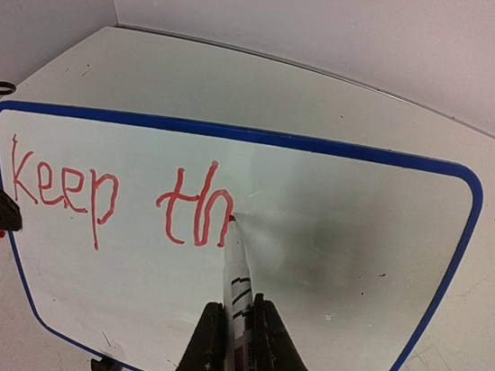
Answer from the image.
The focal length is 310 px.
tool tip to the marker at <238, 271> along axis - 0.6 in
